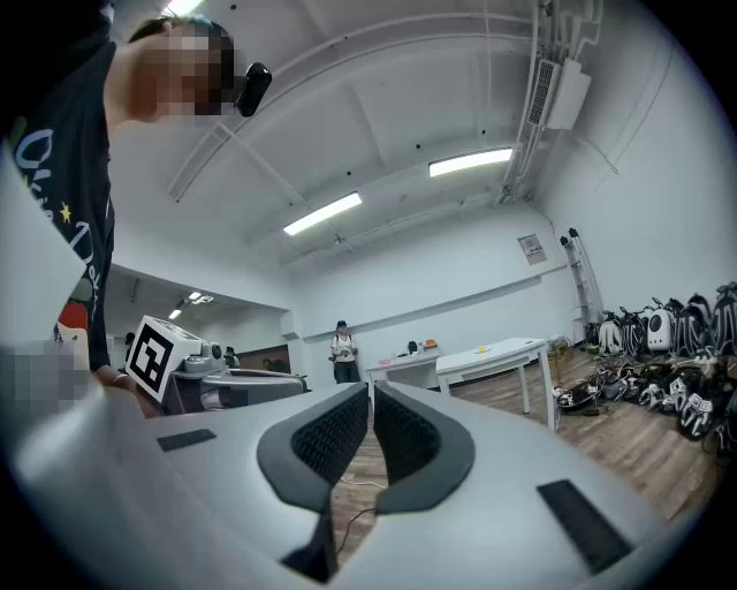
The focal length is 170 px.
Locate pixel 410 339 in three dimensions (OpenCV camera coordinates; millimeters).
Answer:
(752, 813, 3105)

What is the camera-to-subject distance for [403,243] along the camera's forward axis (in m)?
3.42

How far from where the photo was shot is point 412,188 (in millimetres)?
2707

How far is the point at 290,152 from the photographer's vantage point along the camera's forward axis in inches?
69.44

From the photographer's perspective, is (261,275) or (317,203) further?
(261,275)

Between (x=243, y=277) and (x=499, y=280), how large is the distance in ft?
15.19

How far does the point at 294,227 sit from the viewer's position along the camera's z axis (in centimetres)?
239.4

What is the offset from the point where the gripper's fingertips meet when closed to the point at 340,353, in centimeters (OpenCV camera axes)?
(-53.0, 101.3, 298.1)

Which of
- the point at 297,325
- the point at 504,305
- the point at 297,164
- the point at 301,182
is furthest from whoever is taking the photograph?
the point at 297,325

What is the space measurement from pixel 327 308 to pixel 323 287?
0.50 meters

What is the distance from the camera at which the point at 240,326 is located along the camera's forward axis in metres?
4.67

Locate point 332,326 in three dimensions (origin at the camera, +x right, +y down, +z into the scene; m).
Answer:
(-0.784, 0.663, 3.584)

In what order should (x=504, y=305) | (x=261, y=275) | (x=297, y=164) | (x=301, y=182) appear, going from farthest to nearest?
(x=261, y=275) → (x=504, y=305) → (x=301, y=182) → (x=297, y=164)

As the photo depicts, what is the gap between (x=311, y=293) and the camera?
392.5 centimetres

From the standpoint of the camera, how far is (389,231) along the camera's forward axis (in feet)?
11.39

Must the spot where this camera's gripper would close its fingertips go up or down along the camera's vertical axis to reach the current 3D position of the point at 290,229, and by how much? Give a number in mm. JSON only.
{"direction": "up", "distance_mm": 1045}

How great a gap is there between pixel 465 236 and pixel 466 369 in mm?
2805

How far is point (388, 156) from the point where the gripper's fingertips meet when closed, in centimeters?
291.0

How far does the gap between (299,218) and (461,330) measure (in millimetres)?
3179

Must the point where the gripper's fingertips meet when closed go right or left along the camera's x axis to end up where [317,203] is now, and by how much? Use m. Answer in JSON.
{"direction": "left", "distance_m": 0.848}

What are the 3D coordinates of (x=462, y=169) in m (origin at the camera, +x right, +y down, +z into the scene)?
(1.556, -2.102, 2.355)

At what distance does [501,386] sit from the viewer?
80.91 inches

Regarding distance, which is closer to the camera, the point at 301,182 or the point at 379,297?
the point at 301,182

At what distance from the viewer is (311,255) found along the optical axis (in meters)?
3.72

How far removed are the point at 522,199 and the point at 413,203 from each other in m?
2.46

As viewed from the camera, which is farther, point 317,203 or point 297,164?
point 317,203

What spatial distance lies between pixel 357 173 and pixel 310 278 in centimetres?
254.2
